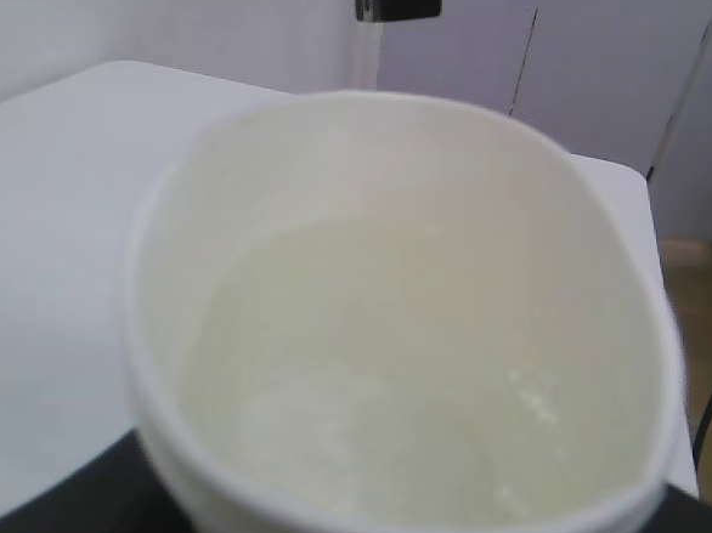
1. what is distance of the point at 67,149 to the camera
about 48.3 cm
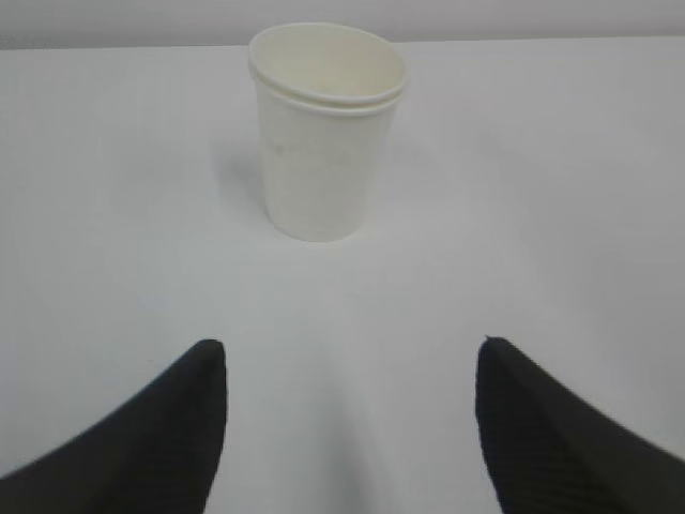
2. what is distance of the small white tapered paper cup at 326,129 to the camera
about 21.7 cm
